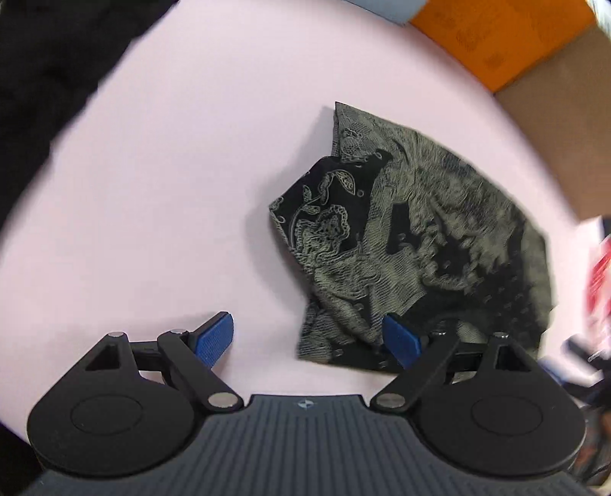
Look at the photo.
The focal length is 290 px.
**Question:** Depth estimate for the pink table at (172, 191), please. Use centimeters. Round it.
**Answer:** 15 cm

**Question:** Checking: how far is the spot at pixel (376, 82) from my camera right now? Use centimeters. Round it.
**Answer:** 23 cm

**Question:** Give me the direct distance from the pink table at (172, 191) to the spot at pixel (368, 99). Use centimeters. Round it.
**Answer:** 18 cm

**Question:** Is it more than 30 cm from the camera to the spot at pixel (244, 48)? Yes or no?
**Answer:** no

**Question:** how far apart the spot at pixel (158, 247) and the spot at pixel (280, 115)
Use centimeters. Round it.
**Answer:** 12 cm

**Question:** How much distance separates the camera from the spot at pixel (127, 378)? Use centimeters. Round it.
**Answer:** 6 cm

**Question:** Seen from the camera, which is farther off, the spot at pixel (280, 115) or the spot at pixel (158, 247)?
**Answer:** the spot at pixel (280, 115)

